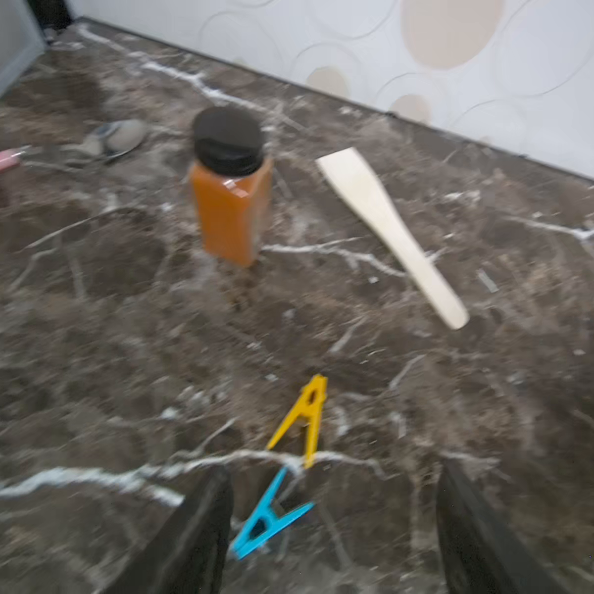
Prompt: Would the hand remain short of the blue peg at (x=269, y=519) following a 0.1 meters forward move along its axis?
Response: No.

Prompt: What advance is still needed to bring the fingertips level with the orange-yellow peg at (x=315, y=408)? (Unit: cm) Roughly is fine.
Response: Approx. 11 centimeters.

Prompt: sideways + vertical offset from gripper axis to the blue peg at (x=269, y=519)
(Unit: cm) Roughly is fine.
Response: The in-plane displacement from the gripper axis to the blue peg at (x=269, y=519) amounts to 4 centimeters to the left and 11 centimeters down.

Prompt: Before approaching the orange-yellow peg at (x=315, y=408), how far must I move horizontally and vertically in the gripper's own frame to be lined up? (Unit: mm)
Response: The in-plane displacement from the gripper axis to the orange-yellow peg at (x=315, y=408) amounts to 12 millimeters to the left and 86 millimeters down.

